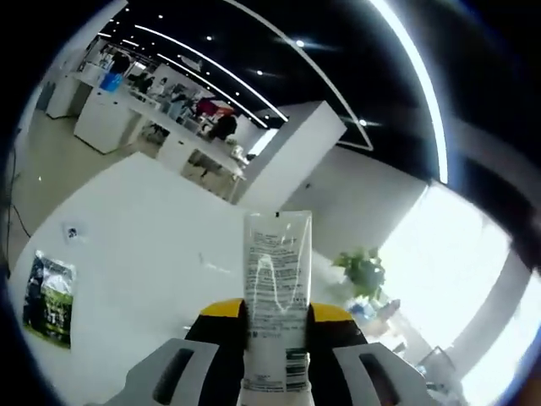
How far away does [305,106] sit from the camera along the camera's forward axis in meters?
2.63

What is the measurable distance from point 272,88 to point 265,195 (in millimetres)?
2871

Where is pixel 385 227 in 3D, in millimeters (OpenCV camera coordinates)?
(1517, 90, 2244)

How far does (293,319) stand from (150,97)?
16.969ft

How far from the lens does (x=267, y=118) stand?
535.4 centimetres

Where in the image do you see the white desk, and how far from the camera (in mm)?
(144, 245), 348 mm

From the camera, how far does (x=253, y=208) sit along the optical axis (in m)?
2.85

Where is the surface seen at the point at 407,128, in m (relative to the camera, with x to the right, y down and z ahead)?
(1.901, -1.375, 1.885)

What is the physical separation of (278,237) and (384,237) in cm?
257.1

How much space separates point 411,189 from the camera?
214.3 cm

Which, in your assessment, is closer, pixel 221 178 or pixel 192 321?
pixel 192 321

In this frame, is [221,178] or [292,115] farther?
[221,178]

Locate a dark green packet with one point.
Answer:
(48, 299)

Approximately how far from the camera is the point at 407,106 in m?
1.54

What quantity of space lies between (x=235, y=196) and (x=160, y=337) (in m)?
2.73

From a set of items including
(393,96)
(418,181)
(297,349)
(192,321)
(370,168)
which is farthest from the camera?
(370,168)

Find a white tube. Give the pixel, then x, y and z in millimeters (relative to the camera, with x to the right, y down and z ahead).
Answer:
(276, 295), at (-1, 43, 98)

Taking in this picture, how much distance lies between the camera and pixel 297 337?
8.8 centimetres

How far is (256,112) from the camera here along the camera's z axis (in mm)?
5289

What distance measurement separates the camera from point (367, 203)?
2.58 m
